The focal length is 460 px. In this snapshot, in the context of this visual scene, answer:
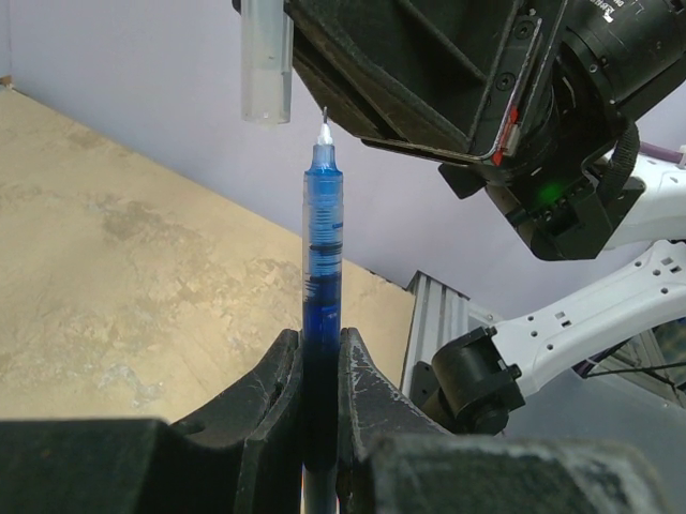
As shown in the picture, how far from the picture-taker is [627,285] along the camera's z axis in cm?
41.4

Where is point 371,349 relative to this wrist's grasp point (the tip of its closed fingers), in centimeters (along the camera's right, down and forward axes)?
(4.3, 9.6, 45.4)

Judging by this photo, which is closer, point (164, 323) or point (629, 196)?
point (629, 196)

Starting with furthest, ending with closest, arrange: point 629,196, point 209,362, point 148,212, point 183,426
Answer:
1. point 148,212
2. point 209,362
3. point 629,196
4. point 183,426

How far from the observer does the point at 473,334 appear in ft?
1.482

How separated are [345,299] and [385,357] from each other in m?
0.103

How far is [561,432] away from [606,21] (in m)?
0.572

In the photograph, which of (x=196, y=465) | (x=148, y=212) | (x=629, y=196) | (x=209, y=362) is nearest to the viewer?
(x=196, y=465)

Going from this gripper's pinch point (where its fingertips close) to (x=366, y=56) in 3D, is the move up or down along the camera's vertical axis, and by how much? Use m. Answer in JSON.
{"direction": "up", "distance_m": 0.075}

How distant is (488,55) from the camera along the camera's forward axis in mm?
147

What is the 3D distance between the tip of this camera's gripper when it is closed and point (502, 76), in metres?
0.102

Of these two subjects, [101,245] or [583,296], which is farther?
[101,245]

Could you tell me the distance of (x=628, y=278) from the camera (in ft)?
1.365

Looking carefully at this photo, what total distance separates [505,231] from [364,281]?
22.4cm

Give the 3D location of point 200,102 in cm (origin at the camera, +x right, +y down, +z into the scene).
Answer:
(-21.1, -23.0, 68.9)

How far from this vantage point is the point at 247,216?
71.0cm

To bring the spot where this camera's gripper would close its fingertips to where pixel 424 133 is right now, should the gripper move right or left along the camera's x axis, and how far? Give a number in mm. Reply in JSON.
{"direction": "right", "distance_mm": 31}

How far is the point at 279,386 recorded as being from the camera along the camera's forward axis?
9.4 cm

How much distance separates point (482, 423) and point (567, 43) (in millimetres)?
333

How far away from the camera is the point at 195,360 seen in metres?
0.483

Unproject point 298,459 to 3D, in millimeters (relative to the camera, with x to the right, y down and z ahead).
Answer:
(-9, 40, 91)

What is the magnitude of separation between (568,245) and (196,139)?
1.981ft

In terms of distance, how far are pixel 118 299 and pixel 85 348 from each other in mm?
72

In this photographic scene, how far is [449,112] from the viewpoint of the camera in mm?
146

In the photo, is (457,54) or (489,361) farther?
(489,361)

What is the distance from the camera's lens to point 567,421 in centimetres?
64.7

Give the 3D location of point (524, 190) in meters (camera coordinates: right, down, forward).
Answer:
(0.105, -0.038, 0.264)
